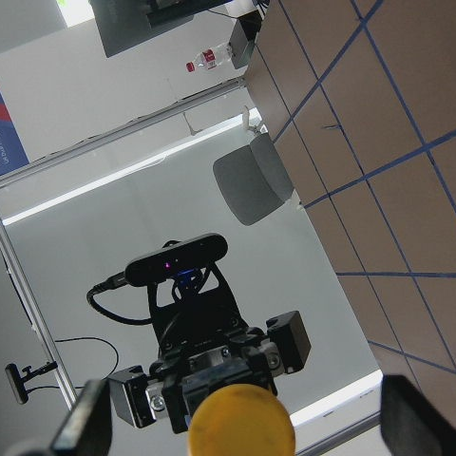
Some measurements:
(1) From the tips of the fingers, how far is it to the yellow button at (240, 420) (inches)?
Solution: 0.7 inches
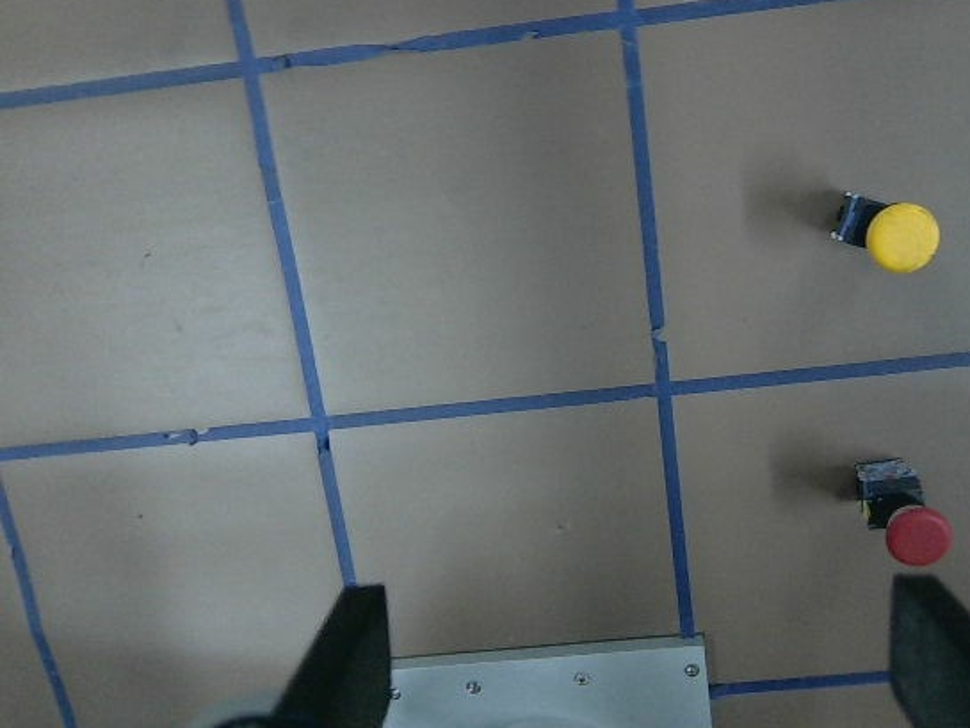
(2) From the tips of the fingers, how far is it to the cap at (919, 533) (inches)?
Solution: 15.6 inches
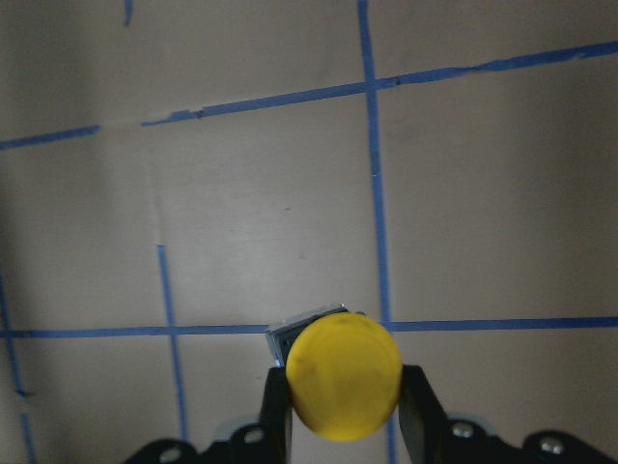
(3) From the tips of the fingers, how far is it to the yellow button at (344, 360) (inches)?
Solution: 0.8 inches
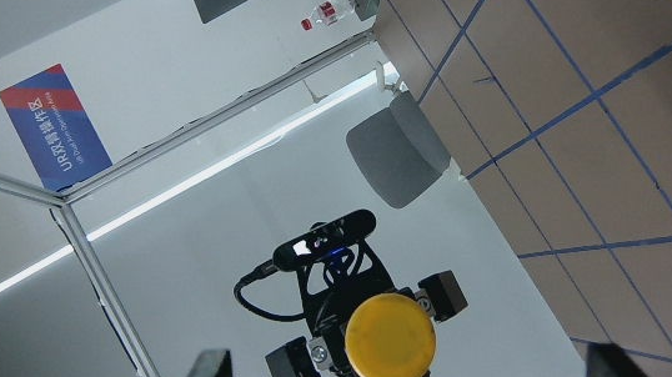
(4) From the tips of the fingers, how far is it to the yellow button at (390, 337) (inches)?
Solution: 3.7 inches
